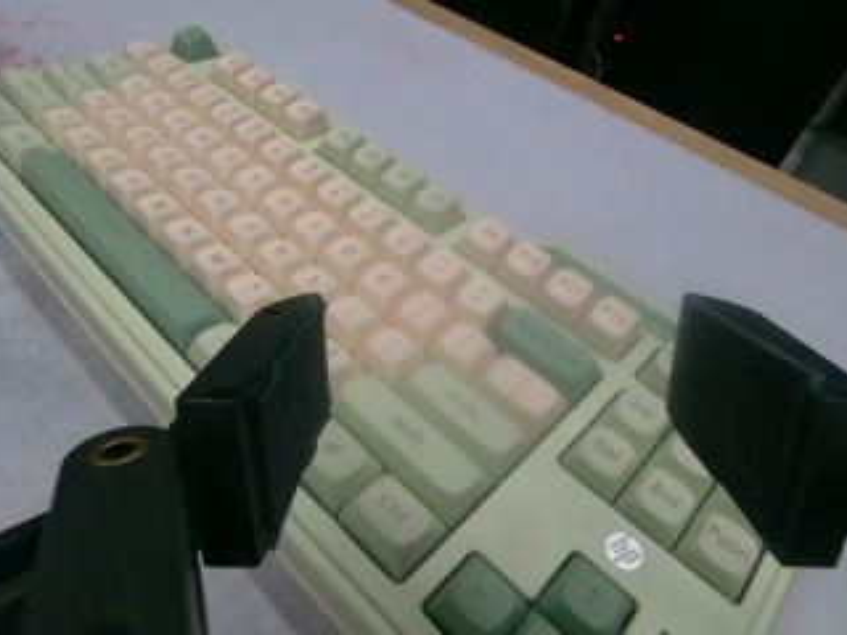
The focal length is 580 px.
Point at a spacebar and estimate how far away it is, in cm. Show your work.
Pixel: (165, 295)
Edges: (99, 263), (134, 227)
Apparent span = sqrt((134 - 99)^2 + (263 - 227)^2) = 50 px
Real span ≈ 1.7 cm
Depth = focal length * real span / apparent span = 580 * 1.7 / 50 = 19.7 cm
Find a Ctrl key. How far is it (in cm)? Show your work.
Pixel: (387, 519)
Edges: (360, 494), (422, 555)
Apparent span = sqrt((422 - 360)^2 + (555 - 494)^2) = 87 px
Real span ≈ 2.1 cm
Depth = focal length * real span / apparent span = 580 * 2.1 / 87 = 14.0 cm
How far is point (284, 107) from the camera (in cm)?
26.8
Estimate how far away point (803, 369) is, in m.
0.07
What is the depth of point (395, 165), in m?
0.24
